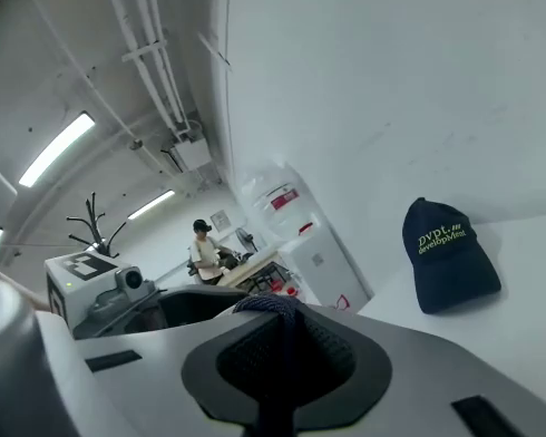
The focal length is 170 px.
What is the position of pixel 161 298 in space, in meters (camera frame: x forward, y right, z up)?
(0.157, -0.121, -0.083)

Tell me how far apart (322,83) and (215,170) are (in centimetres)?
437.9

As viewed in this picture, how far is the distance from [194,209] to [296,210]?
4511 millimetres

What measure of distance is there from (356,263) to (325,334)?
0.91 m

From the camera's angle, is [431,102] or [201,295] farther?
[431,102]

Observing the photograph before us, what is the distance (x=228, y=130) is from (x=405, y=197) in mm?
1885

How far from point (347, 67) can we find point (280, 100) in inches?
16.58

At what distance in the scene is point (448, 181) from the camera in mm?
261

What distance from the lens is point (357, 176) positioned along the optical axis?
0.55 metres

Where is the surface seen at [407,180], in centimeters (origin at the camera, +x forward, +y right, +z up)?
(36.9, 36.6, 10.8)

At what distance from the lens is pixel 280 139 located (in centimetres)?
90.5

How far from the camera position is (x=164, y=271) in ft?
14.36

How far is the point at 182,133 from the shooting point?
215.4 cm

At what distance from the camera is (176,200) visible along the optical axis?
4.54m

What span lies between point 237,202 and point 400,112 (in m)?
4.70

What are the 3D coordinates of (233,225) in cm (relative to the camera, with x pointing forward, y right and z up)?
(491.8, -115.7, -21.1)

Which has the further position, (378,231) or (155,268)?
(155,268)

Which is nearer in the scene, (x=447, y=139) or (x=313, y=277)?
(x=447, y=139)

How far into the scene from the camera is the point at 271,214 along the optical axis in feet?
3.12

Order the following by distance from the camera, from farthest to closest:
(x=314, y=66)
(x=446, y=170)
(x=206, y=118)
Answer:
(x=206, y=118) > (x=314, y=66) > (x=446, y=170)

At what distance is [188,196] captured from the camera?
186.98 inches

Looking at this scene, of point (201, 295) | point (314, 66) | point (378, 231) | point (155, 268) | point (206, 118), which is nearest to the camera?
point (201, 295)

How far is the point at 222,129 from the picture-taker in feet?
6.65
